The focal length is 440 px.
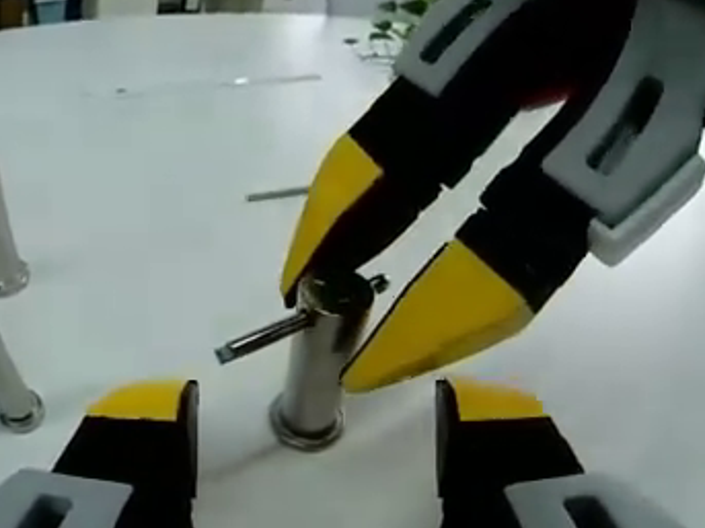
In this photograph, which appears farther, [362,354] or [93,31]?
[93,31]

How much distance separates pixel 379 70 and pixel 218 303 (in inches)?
21.51

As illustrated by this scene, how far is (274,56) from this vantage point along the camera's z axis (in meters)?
0.591

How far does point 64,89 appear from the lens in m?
0.359

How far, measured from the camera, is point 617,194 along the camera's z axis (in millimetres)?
76

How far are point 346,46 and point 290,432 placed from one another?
78.4cm

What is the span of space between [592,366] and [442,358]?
14.6cm

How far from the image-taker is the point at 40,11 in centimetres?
287.8

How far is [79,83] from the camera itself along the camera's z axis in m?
0.379

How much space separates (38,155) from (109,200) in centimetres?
9.4

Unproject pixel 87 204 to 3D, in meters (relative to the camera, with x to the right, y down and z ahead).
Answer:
(-0.153, -0.030, 0.217)

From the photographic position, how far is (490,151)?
414 millimetres

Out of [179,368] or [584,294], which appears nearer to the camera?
[179,368]

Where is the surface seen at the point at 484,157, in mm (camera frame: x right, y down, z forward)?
(127, -98, 394)

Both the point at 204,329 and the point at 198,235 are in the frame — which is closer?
the point at 204,329

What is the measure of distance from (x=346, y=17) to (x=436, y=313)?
1380 mm

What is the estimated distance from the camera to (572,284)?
0.814ft

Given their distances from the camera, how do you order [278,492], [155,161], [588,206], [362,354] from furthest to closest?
[155,161], [278,492], [362,354], [588,206]

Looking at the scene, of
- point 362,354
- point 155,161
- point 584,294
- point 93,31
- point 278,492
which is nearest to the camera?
point 362,354

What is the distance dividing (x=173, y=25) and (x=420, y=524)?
2.981 ft

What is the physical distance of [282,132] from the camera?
34.9 cm

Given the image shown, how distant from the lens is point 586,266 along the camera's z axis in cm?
26.9

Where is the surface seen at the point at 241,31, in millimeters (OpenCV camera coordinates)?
(-216, -456, 753)
